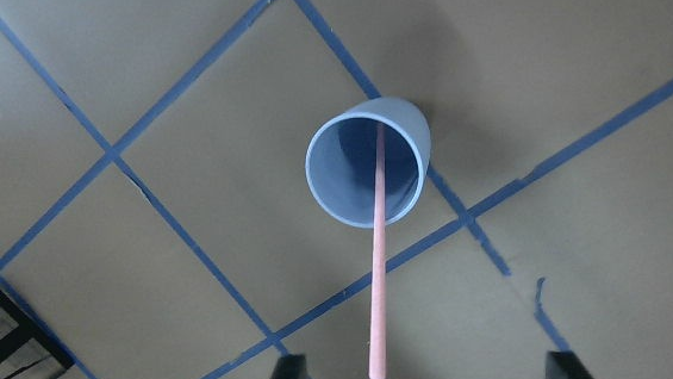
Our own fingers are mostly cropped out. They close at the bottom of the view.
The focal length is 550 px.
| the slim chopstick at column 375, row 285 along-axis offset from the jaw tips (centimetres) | 17.0 |
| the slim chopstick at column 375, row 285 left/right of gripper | left |
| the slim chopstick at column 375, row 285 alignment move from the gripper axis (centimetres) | left: 1.7, then down: 2.6 |
